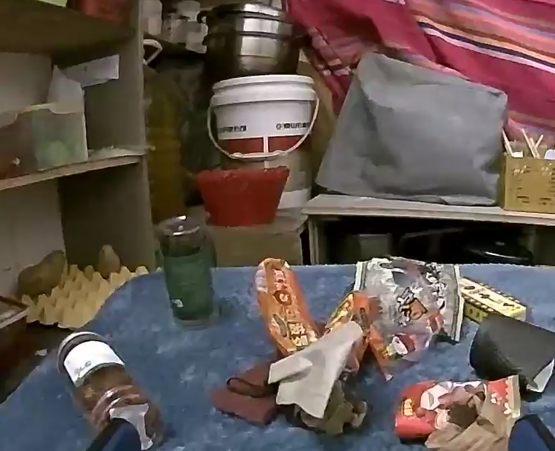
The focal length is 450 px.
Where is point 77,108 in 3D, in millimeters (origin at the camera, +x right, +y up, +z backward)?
(-395, 242, -811)

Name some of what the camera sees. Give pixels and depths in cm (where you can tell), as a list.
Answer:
- green bottle (187, 281): 51.1 cm
- brown paper wad (463, 449): 23.7 cm
- crumpled tissue (314, 376): 30.4 cm
- brown jar (111, 390): 31.4 cm
- red wrapper (438, 405)
- orange snack wrapper (282, 307): 45.8 cm

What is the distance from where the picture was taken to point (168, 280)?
51.6 centimetres

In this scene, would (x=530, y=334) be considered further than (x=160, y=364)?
No

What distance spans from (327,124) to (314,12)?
16.22 inches

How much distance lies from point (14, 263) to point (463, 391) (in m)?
0.95

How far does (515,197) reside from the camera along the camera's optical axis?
0.97 meters

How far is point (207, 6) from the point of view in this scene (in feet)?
4.66

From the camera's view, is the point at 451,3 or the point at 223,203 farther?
the point at 451,3

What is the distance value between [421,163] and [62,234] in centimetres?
92.4

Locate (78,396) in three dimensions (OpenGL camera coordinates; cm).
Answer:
(-16.8, -13.3, -32.6)

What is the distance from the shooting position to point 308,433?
0.32 meters

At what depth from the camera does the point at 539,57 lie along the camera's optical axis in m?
1.18

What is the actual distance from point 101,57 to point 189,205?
503 mm

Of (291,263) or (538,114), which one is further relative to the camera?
(538,114)

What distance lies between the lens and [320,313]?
540 millimetres

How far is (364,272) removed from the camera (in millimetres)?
509

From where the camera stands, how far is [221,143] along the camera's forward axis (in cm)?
127.1
